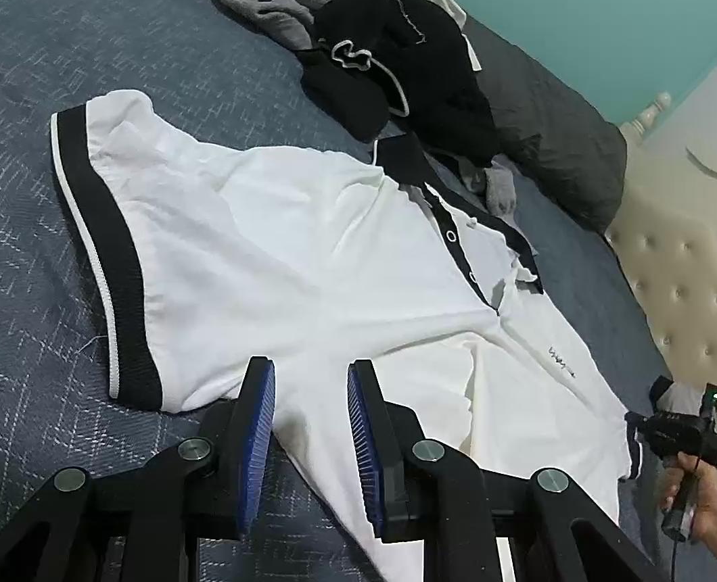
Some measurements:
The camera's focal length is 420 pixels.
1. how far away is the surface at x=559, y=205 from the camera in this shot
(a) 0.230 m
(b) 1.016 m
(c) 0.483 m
(b) 1.016 m
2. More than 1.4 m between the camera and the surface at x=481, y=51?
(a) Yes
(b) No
(b) No
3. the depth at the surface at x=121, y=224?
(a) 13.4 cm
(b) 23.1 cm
(a) 13.4 cm
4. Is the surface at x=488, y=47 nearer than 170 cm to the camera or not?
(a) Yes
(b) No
(a) Yes
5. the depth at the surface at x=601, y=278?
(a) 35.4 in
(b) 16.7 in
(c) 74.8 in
(a) 35.4 in
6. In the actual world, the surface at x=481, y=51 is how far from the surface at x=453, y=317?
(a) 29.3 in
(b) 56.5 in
(a) 29.3 in
